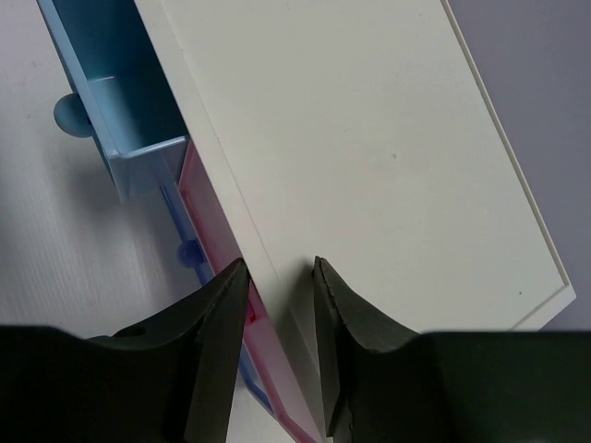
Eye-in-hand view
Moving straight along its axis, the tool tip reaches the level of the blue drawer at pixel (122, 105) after 3.7 inches.
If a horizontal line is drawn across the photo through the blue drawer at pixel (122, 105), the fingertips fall below it.
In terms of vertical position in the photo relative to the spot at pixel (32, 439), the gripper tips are further up.
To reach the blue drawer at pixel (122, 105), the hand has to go left.
